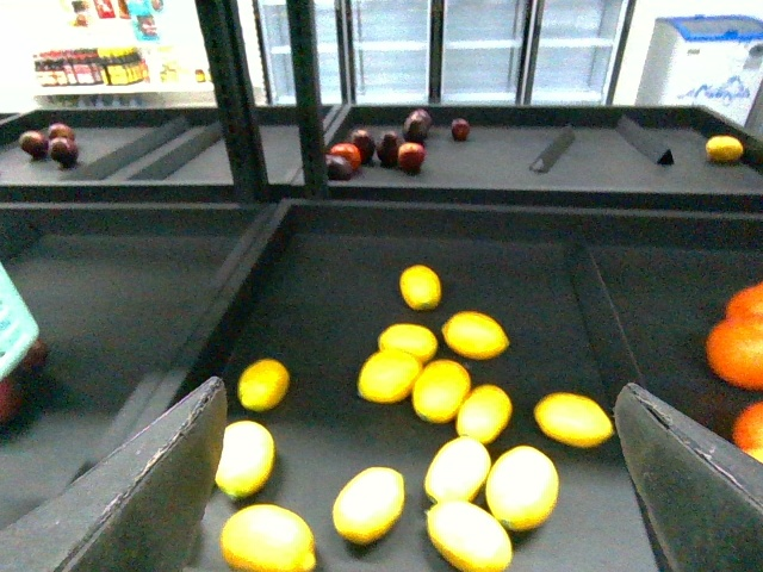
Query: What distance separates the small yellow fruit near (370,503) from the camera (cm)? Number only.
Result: 45.8
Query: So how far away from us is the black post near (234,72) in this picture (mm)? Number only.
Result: 868
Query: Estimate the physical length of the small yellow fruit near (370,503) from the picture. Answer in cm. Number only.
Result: 8.3
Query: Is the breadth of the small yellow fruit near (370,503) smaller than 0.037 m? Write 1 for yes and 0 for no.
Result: 0
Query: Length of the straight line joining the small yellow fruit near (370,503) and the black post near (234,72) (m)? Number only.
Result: 0.780
